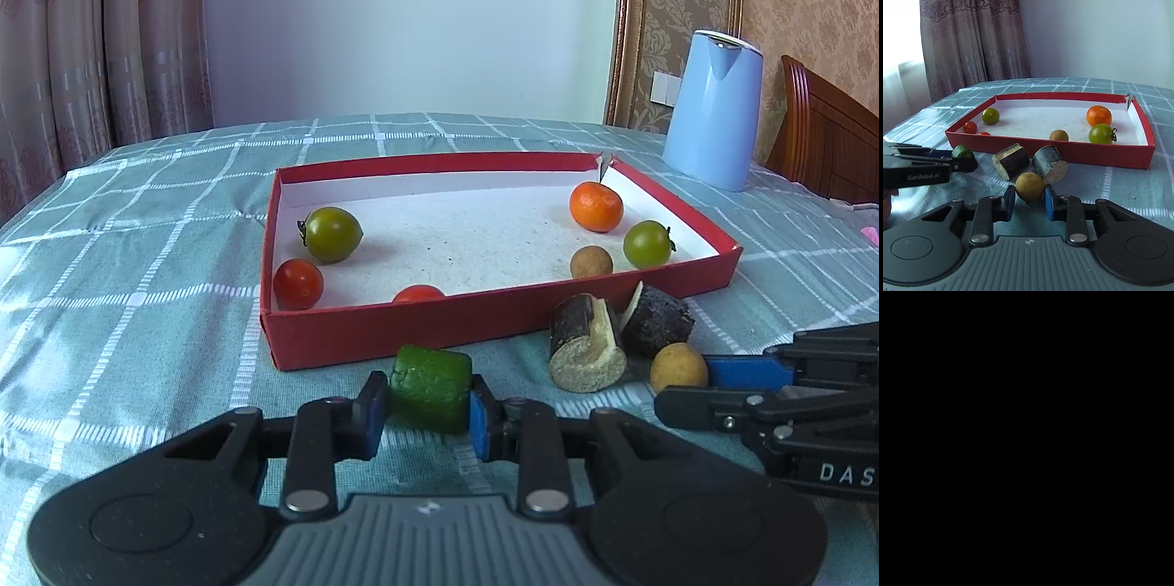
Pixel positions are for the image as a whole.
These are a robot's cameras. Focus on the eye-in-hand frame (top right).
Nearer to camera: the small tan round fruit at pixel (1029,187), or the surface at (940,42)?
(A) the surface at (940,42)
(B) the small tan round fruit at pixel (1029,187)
B
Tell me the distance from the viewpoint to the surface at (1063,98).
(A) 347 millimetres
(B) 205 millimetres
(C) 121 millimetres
A
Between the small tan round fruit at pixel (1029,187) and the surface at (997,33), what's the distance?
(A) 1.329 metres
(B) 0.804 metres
A
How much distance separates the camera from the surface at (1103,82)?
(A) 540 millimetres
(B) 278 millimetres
A
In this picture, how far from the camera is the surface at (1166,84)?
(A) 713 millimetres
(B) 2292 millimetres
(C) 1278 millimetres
A
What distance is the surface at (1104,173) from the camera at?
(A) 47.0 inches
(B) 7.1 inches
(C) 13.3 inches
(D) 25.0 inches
B
